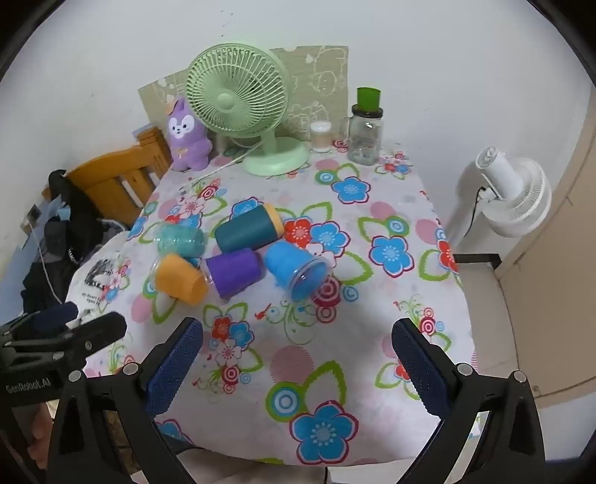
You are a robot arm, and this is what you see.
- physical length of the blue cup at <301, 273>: 3.6 inches
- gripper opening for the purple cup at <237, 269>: 2.9 inches
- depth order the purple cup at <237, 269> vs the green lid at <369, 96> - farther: the green lid
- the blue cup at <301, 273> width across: 2.4 inches
